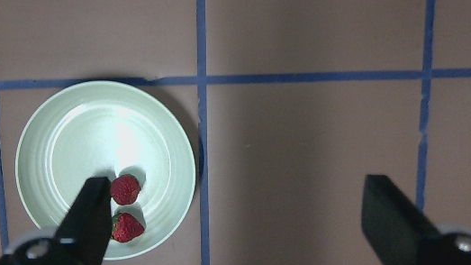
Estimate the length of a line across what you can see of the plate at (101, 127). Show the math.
True size ≈ 19.4 cm
Edge pixels: (25, 127), (188, 206)
Size in the image = sqrt((188 - 25)^2 + (206 - 127)^2) = 181 px
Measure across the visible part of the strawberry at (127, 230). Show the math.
True size ≈ 2.8 cm
Edge pixels: (127, 214), (127, 241)
Size in the image = 241 - 214 = 27 px
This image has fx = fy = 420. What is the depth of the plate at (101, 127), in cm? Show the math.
Distance = focal length * true size / size in the image = 420 * 19.4 / 181 = 45.0 cm
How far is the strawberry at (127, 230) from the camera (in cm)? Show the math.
Distance = focal length * true size / size in the image = 420 * 2.8 / 27 = 43.6 cm
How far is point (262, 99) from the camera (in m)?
0.453
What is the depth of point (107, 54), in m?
0.456
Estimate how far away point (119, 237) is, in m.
0.450
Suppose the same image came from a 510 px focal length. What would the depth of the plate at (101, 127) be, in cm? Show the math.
Distance = focal length * true size / size in the image = 510 * 19.4 / 181 = 54.7 cm
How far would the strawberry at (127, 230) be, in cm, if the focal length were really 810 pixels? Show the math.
Distance = focal length * true size / size in the image = 810 * 2.8 / 27 = 84.0 cm
